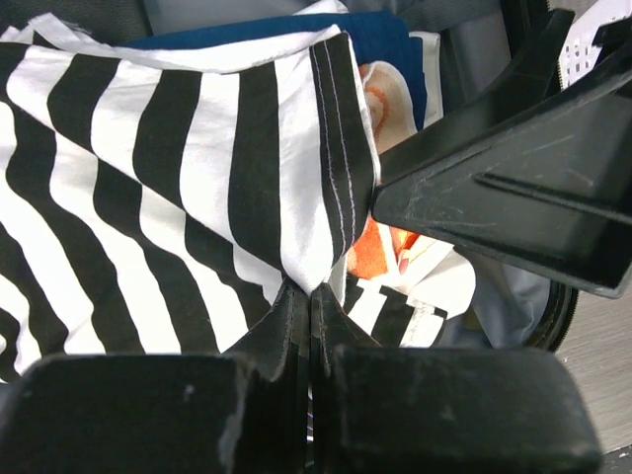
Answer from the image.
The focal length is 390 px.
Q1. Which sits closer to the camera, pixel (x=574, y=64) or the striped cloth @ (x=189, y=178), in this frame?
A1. The striped cloth @ (x=189, y=178) is closer.

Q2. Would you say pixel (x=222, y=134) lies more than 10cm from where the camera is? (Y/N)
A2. Y

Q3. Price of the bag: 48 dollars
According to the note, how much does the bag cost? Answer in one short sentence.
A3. The bag costs 48 dollars.

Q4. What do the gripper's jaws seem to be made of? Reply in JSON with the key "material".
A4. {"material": "plastic"}

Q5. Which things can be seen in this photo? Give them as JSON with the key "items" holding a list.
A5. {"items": ["striped fabric", "folded blue fabric", "fabric with an orange pattern", "gripper", "zipped bag or case"]}

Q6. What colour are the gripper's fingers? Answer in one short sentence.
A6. The gripper's fingers are black.

